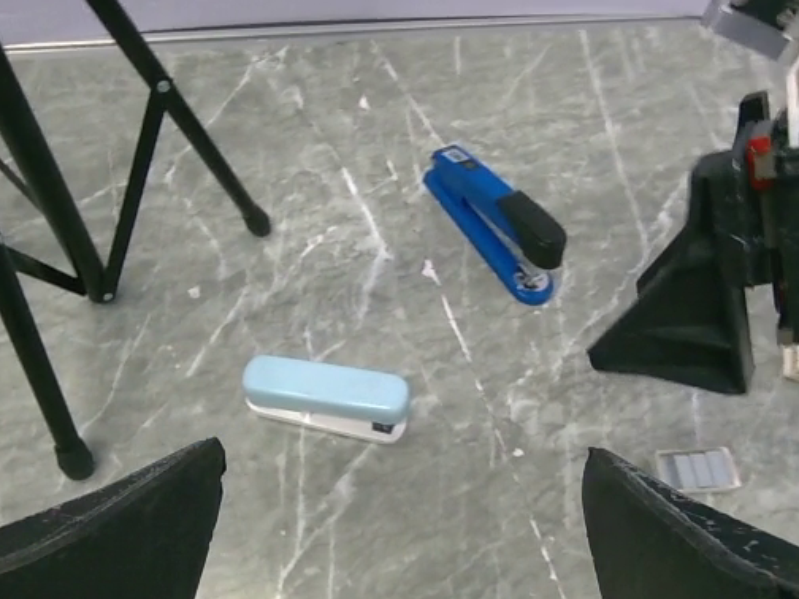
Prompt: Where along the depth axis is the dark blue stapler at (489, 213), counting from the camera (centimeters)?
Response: 47.6 cm

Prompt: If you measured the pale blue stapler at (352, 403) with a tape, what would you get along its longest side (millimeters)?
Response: 103 mm

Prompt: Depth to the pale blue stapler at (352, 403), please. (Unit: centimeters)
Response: 37.6 cm

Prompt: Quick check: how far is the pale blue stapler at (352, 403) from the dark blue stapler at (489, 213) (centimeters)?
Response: 19.7 cm

